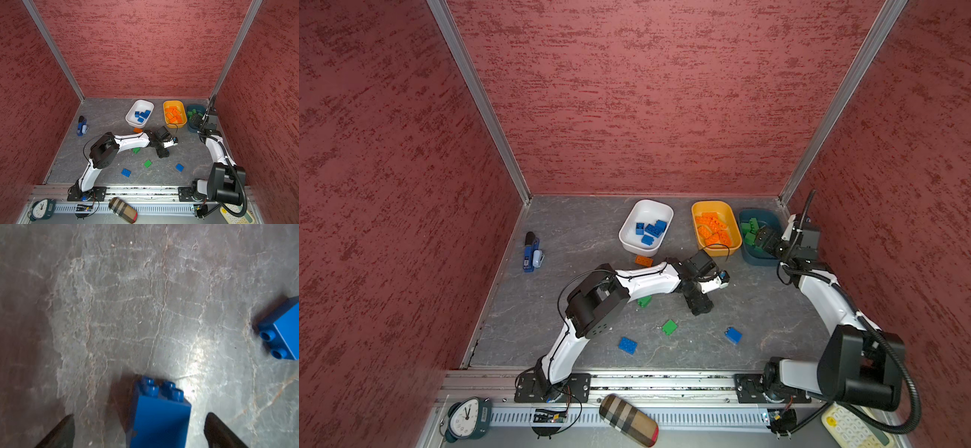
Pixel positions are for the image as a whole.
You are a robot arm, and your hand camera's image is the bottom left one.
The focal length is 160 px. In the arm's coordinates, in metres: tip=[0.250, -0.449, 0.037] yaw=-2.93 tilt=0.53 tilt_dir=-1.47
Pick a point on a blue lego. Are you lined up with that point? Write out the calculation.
Blue lego: at (157, 431)
Going straight down, the gripper lands at: (138, 423)
Gap right in the image ≈ 0.010 m
Gap up in the image ≈ -0.002 m
Image right, in the arm's axes = (cos(yaw), sin(yaw)) = (cos(-2.93), sin(-2.93)) = (-0.978, -0.210)
Image up, in the arm's axes = (-sin(yaw), cos(yaw)) = (0.210, -0.978)
Move = gap right × image right + gap up × image up = 0.010 × (-0.978, -0.210) + (-0.002) × (0.210, -0.978) = (-0.010, 0.000) m
Target = tip + move = (0.250, -0.449) + (-0.010, 0.000) = (0.240, -0.449) m
Distance to move = √((-0.010)² + 0.000²) = 0.010 m
Lined up (within 0.02 m)? 0.010 < 0.02, so yes
